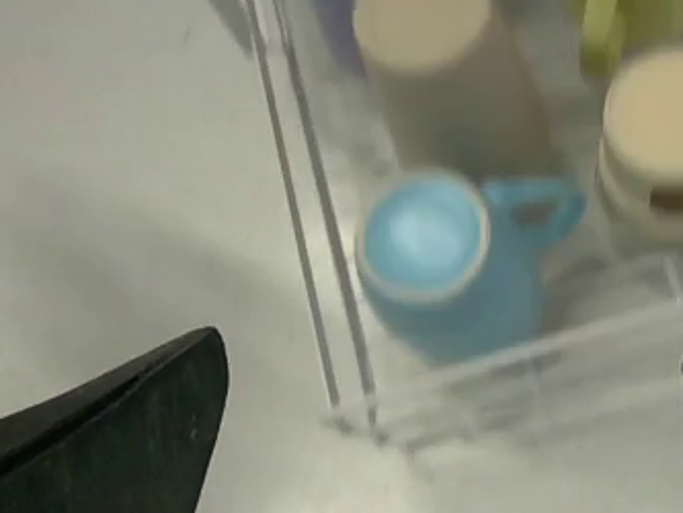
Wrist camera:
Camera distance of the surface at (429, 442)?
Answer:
I'd say 456 mm.
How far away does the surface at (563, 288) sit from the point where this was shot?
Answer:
457 mm, roughly.
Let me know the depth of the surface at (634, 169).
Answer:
Approximately 335 mm.
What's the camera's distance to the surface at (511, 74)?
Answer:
Maybe 358 mm.
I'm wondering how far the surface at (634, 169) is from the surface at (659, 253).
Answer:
Just about 129 mm.
